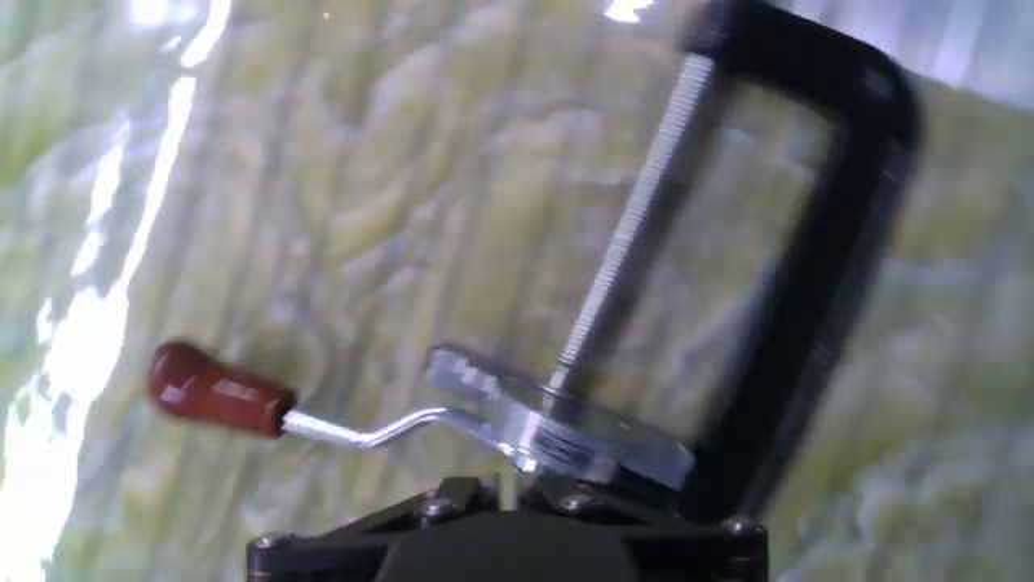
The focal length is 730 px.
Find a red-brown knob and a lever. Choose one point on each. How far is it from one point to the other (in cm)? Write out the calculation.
Red-brown knob: at (210, 390), depth ≈ 38.3 cm
Lever: at (314, 425), depth ≈ 39.7 cm
Gap across the image ≈ 5.4 cm
Depth gap = 39.7 - 38.3 = 1.4 cm
Straight-line distance = √(gap across the image² + depth gap²) = √(5.4² + 1.4²) = 5.6 cm
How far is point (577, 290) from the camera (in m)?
0.417
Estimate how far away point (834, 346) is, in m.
0.400
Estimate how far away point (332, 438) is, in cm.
40.1
